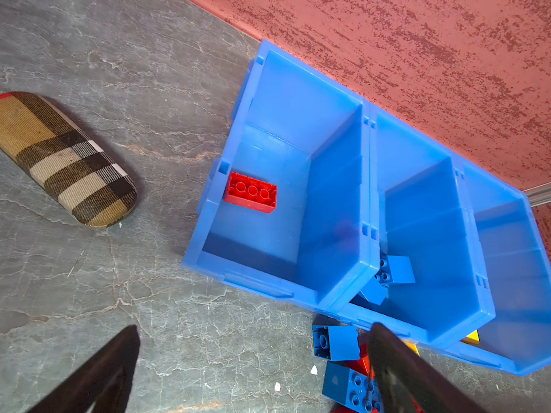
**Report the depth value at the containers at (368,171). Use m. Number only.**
0.262

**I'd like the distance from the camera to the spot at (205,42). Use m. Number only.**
0.377

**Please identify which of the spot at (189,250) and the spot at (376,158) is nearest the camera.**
spot at (189,250)

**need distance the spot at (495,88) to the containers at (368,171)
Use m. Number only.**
0.427

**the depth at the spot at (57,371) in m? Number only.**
0.177

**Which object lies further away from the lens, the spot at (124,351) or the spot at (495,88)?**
spot at (495,88)

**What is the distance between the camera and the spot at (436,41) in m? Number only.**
0.429

